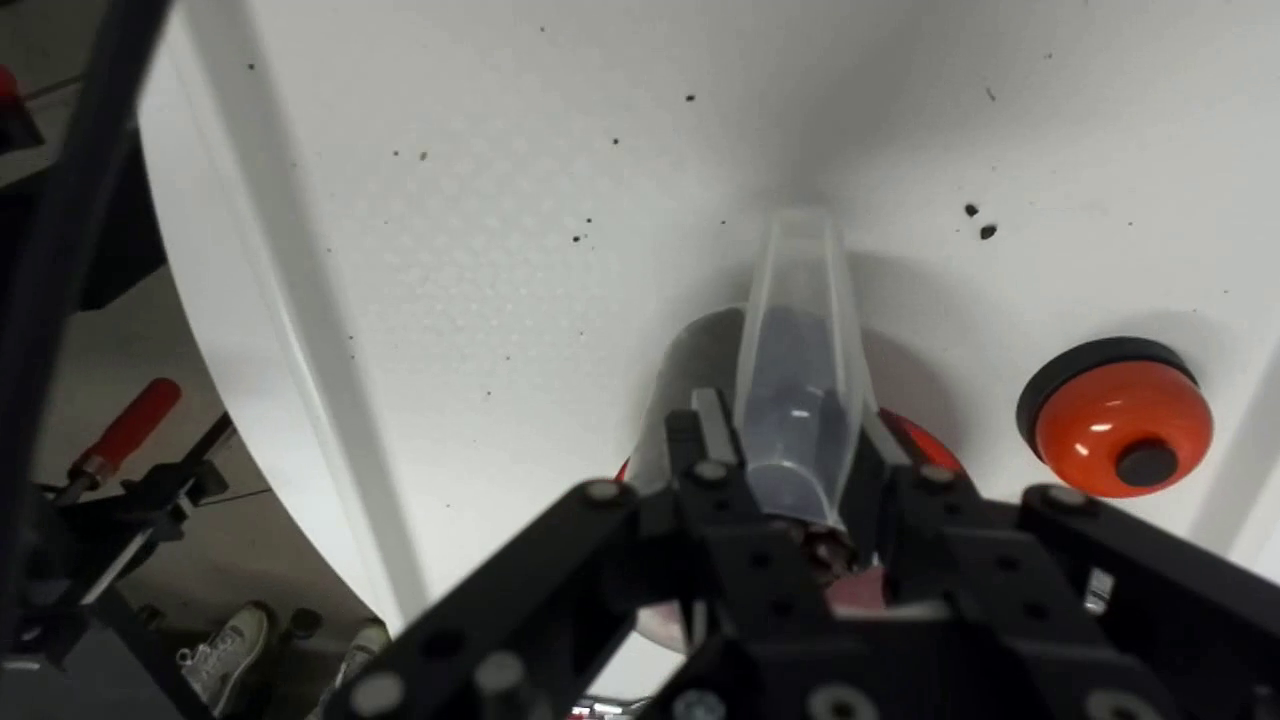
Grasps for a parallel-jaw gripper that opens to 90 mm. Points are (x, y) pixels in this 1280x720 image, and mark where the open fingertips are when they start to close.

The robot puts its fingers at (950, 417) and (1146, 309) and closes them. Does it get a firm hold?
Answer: No

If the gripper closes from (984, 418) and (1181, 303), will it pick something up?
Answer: No

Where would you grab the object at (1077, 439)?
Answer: [[1016, 460], [1218, 364]]

